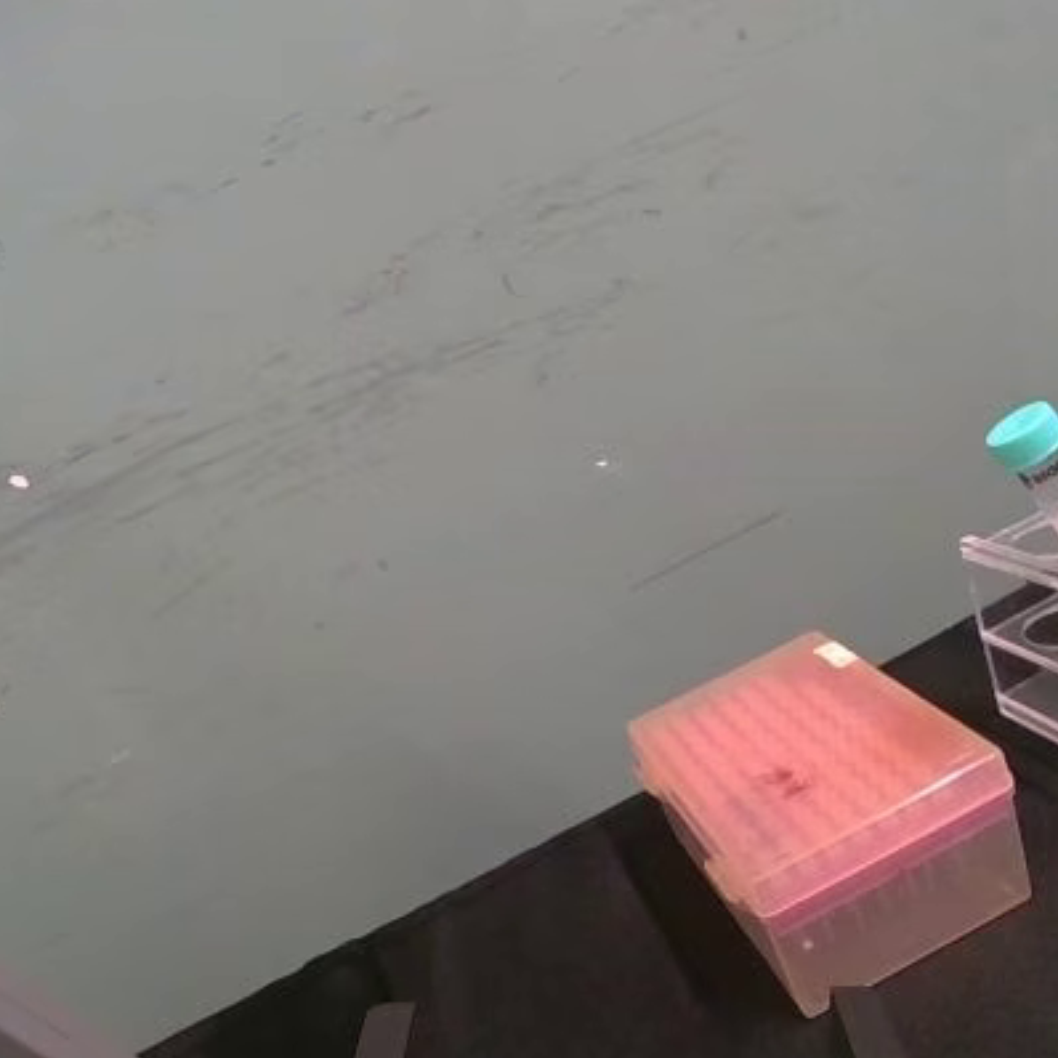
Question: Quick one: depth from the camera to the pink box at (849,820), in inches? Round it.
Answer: 12

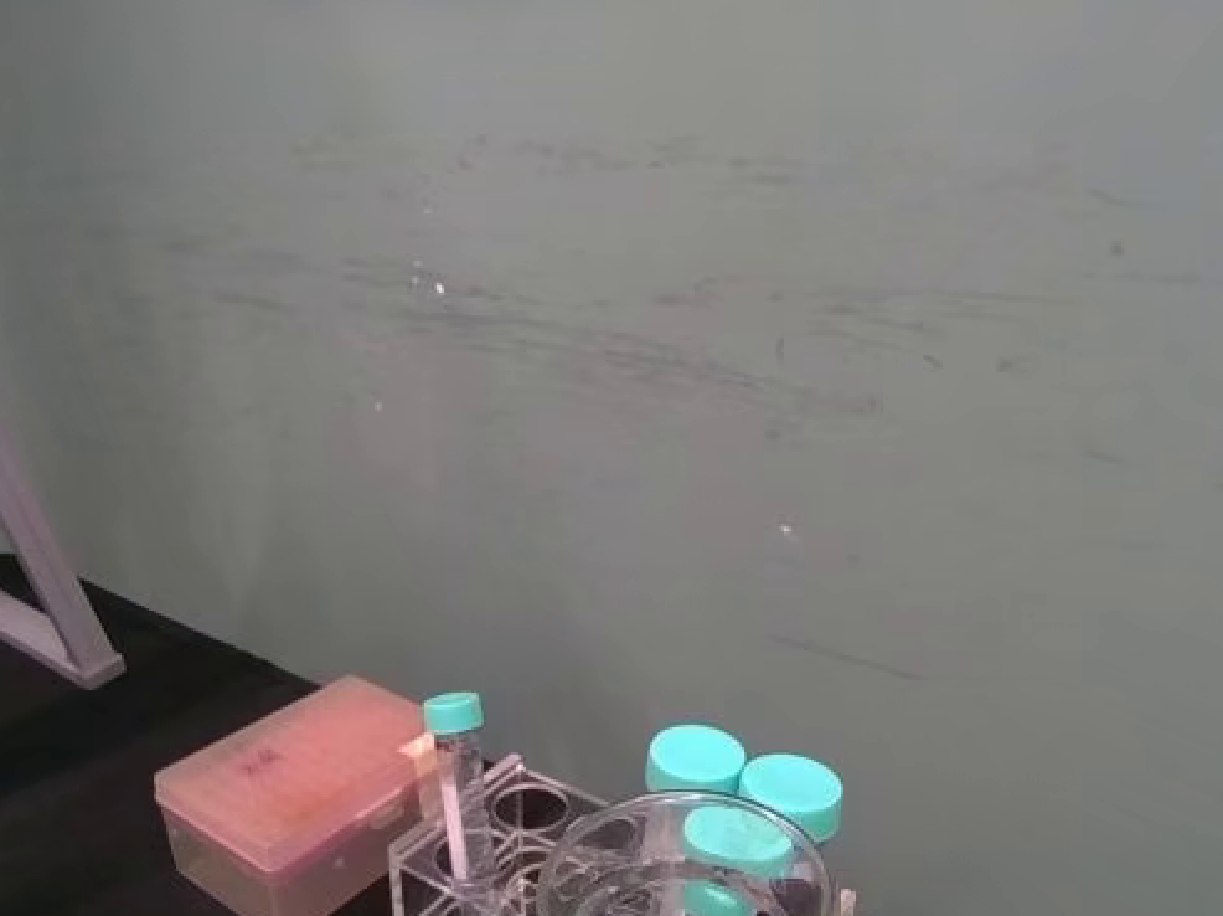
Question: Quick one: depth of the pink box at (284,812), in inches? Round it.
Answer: 16

